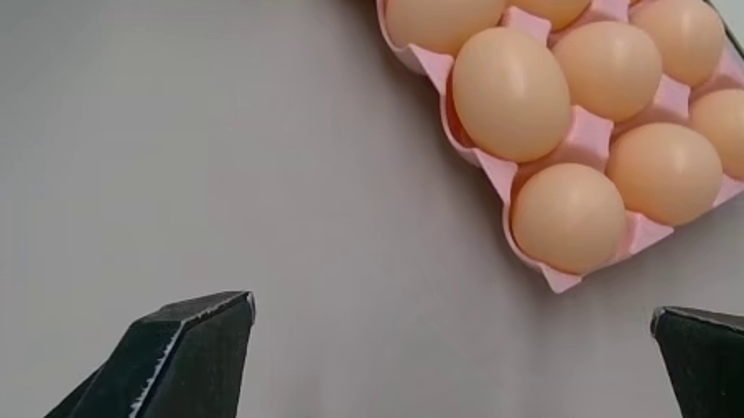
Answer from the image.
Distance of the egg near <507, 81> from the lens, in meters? About 0.221 meters.
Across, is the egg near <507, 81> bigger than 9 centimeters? nope
